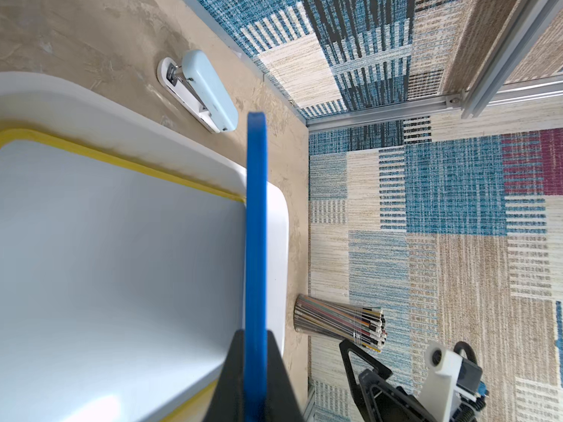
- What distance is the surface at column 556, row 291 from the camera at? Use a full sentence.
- The range from the camera to the surface at column 556, row 291 is 58.8 cm.
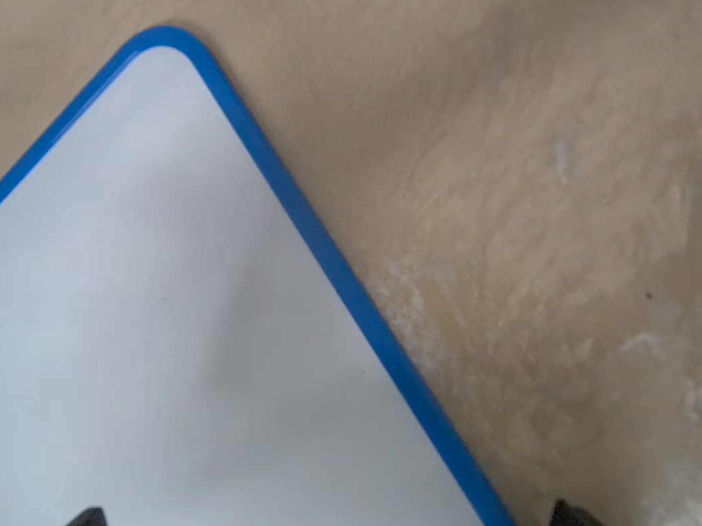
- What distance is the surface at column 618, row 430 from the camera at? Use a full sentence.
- The range from the camera to the surface at column 618, row 430 is 10.3 cm.
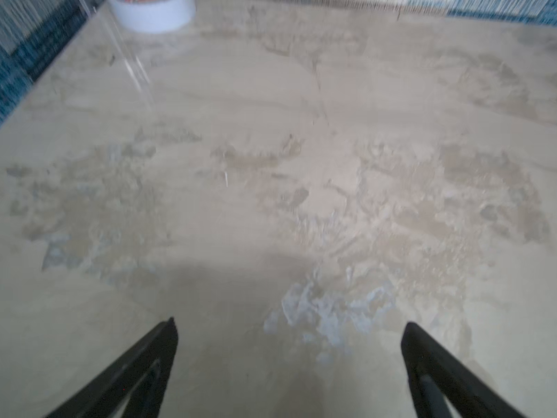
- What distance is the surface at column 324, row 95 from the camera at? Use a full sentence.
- The range from the camera to the surface at column 324, row 95 is 22.1 cm.
